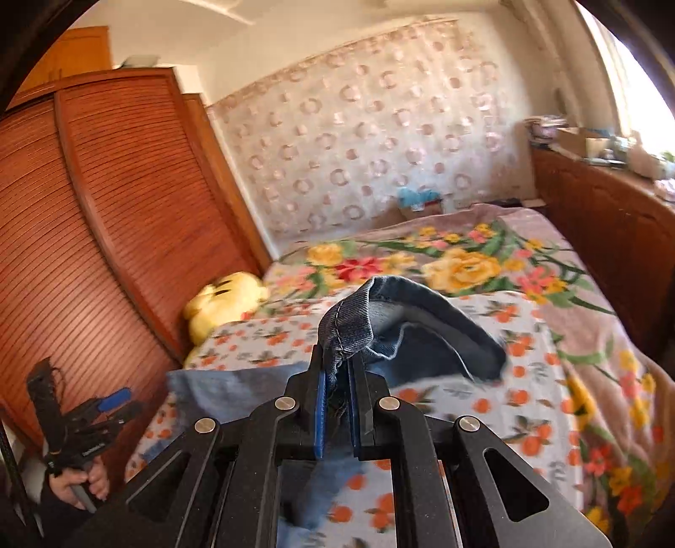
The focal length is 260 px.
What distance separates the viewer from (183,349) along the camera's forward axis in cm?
90.9

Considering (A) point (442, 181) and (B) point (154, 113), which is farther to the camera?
(A) point (442, 181)

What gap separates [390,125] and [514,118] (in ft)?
3.092

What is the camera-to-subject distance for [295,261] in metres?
1.349

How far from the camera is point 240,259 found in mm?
1332

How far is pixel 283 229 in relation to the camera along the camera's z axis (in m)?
2.286

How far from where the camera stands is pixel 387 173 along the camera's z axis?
1.800 m

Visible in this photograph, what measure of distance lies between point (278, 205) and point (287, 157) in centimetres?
44.0

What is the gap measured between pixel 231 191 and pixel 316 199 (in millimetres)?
729

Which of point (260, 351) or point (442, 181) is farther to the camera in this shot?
point (442, 181)

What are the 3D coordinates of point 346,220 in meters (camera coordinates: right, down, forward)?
(0.080, -0.536, 2.085)

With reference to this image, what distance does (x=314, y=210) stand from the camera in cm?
210.7

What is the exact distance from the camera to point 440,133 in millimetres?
1524

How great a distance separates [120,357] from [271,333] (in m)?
0.675

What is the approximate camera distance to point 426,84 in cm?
133.3

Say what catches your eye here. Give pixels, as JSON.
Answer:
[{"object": "pants", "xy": [350, 324]}]

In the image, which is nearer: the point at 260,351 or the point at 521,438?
the point at 521,438

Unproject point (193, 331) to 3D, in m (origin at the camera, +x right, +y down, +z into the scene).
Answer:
(-0.511, 0.158, 0.837)
